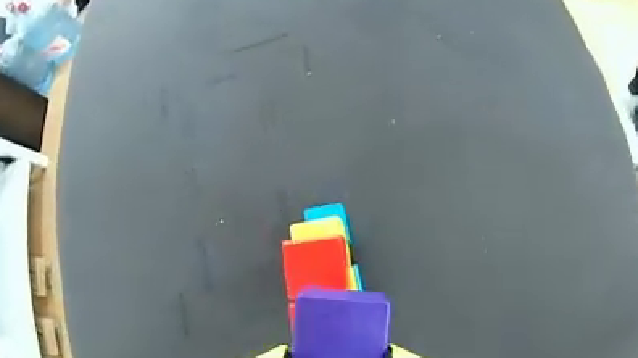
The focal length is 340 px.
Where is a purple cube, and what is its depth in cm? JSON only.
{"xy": [340, 331], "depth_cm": 10.7}
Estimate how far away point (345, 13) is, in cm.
31.7
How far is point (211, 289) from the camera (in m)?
0.292
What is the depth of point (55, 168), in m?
1.192
